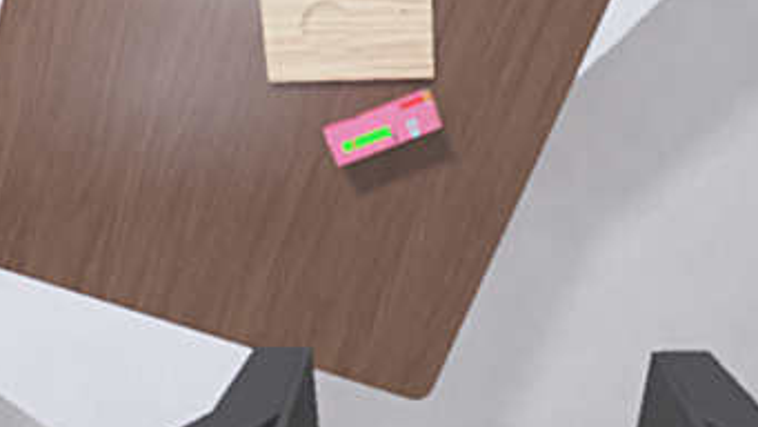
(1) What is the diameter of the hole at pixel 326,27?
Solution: 4 centimetres
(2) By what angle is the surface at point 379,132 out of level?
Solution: 0 deg
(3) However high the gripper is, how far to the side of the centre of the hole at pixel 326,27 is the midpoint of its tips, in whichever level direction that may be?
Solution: 11 centimetres
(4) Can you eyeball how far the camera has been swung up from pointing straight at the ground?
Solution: 12 deg
